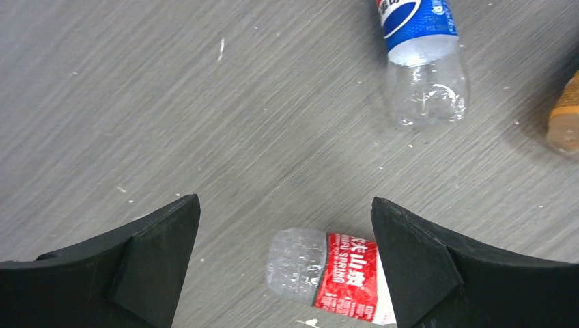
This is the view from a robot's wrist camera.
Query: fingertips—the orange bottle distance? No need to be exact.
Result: 231 millimeters.
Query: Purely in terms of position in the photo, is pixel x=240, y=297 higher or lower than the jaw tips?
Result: Lower.
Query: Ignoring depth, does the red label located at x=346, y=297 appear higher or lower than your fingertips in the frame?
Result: Lower.
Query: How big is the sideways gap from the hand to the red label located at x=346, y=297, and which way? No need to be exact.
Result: 47 millimeters right.
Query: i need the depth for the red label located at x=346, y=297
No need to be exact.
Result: 228 millimeters.
